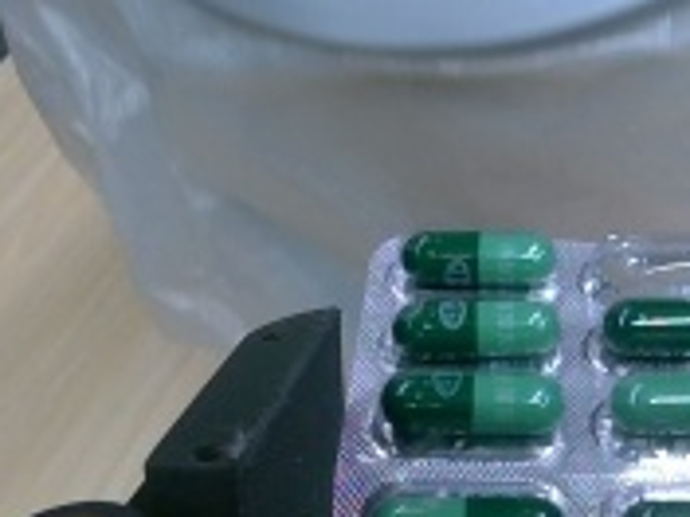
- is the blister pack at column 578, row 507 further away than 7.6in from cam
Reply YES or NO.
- NO
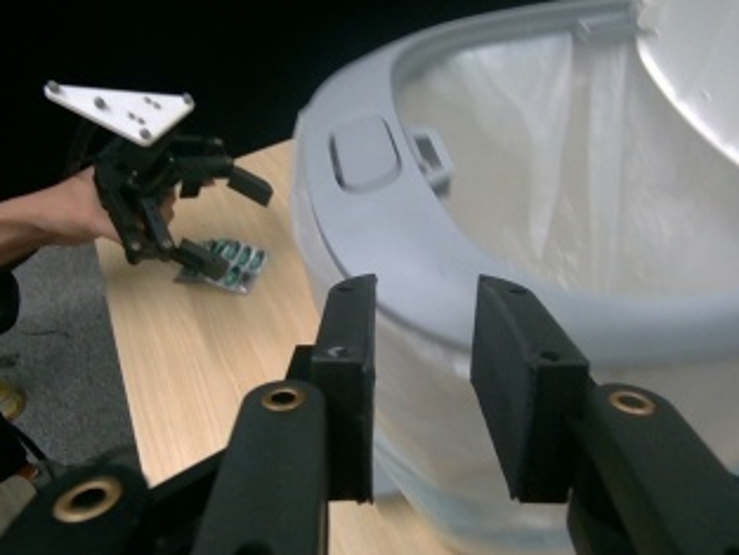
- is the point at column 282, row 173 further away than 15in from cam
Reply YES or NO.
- YES
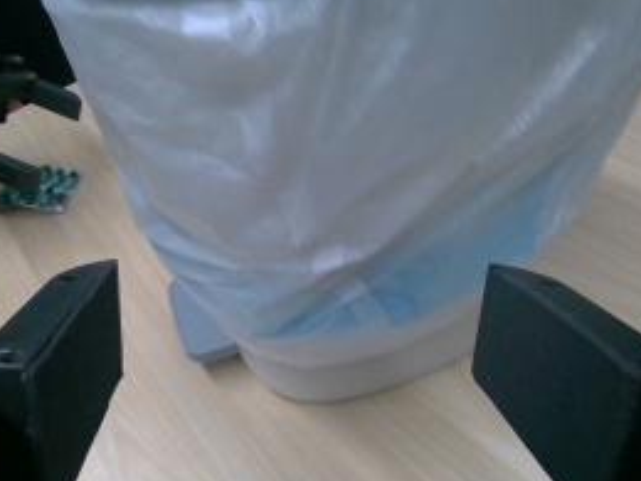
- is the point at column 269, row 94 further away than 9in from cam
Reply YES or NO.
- NO
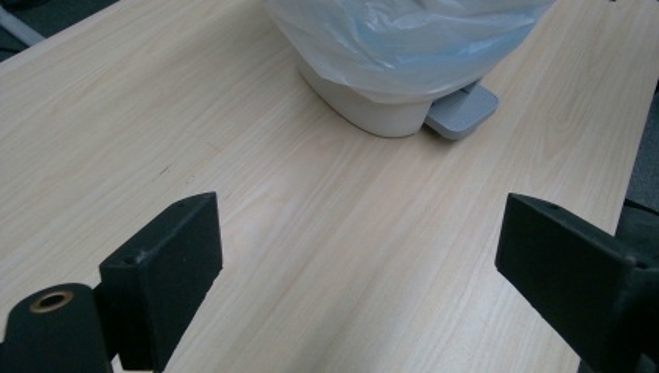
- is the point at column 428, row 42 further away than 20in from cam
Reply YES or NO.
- NO
